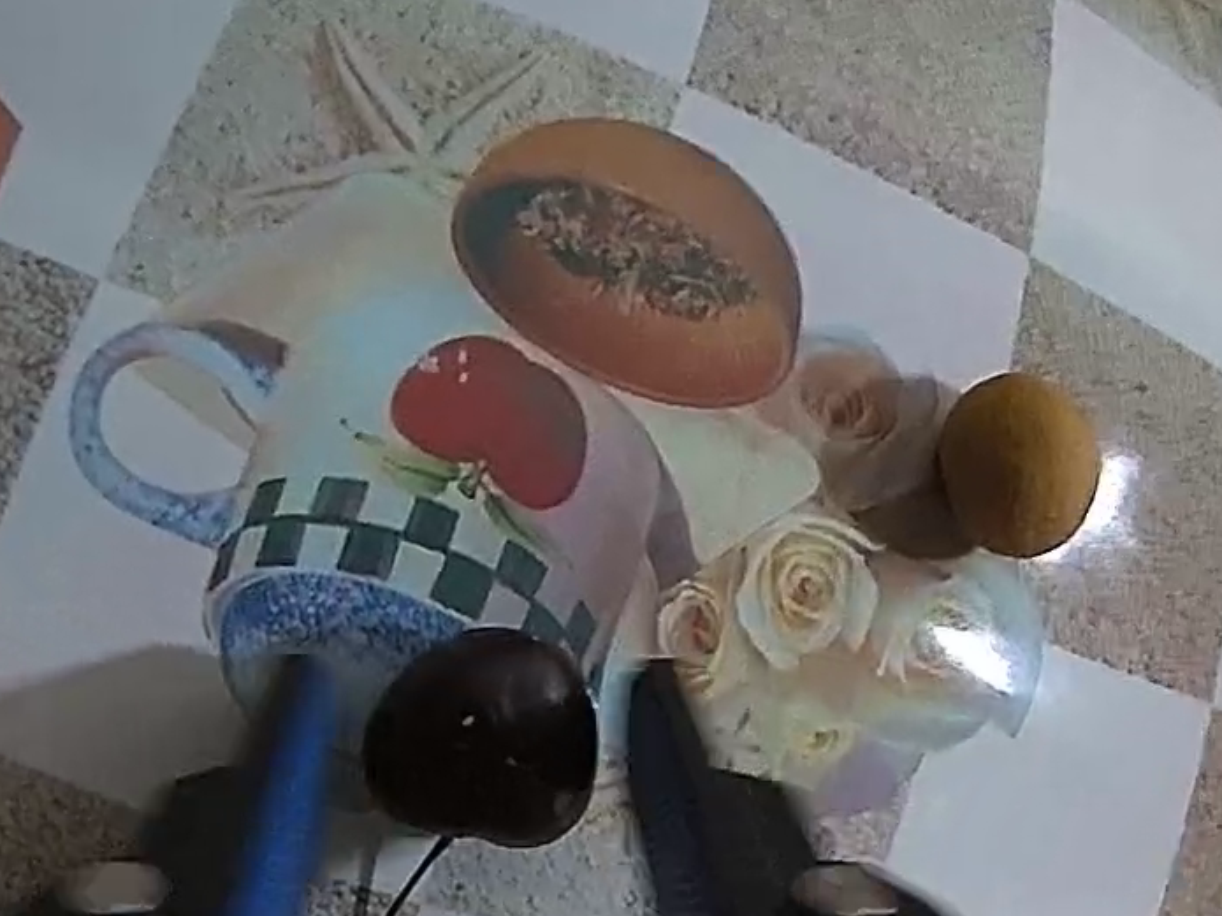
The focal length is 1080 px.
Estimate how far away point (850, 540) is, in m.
0.150
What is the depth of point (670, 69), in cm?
15.8
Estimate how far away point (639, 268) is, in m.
0.152
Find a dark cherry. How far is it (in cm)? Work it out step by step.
Location: (482, 739)
Endpoints: (372, 716), (596, 751)
Size in pixels = √((596 − 372)² + (751 − 716)²) = 227 px
Physical size ≈ 2.5 cm
Distance = focal length × physical size / size in pixels = 1080 × 2.5 / 227 = 11.9 cm
